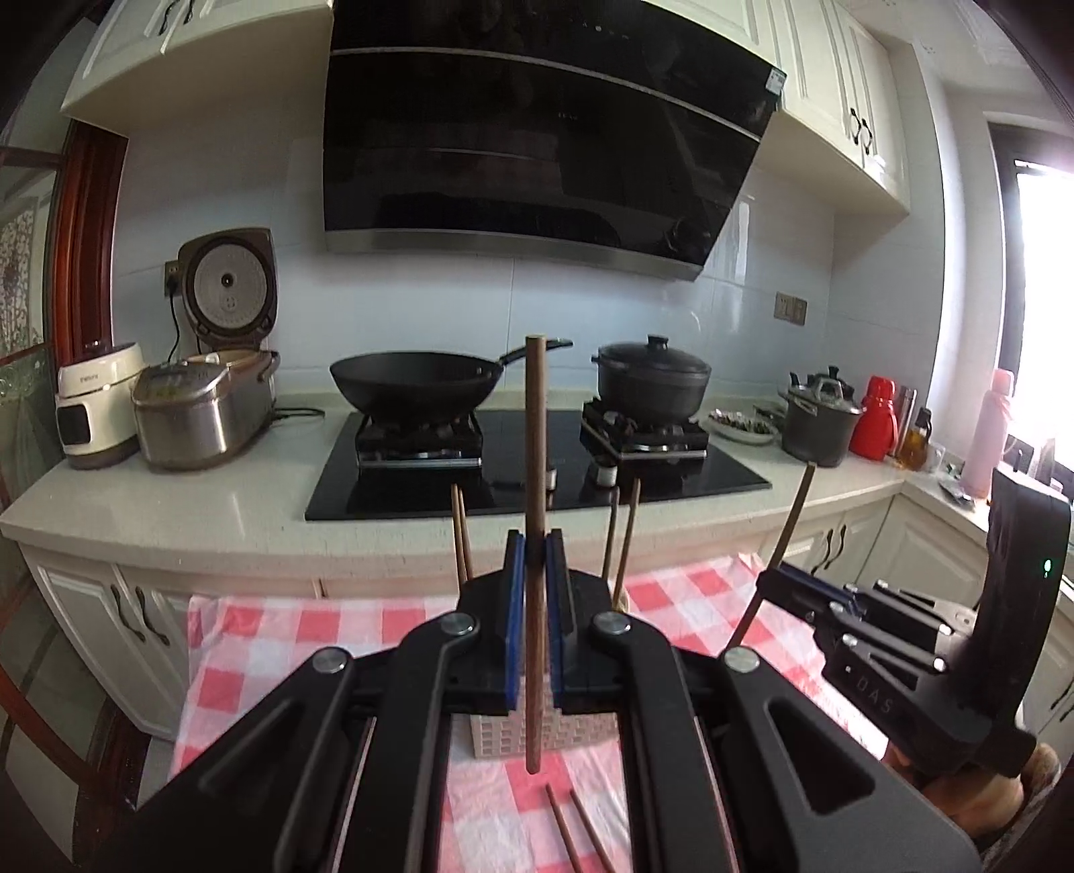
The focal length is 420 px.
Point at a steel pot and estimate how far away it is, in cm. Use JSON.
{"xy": [654, 383], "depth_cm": 72.2}
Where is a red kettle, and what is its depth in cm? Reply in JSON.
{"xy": [874, 438], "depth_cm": 89.6}
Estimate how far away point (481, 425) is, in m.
0.87
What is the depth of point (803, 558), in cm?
76.8
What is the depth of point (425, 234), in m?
0.77
